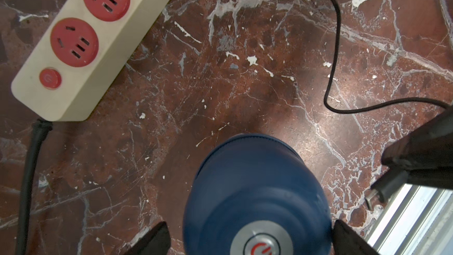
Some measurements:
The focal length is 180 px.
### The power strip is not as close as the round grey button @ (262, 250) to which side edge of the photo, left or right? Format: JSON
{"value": "right"}

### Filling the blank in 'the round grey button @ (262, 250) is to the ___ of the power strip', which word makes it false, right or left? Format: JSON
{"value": "left"}

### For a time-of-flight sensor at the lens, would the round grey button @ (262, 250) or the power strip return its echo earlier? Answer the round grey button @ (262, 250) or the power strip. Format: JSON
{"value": "the round grey button"}

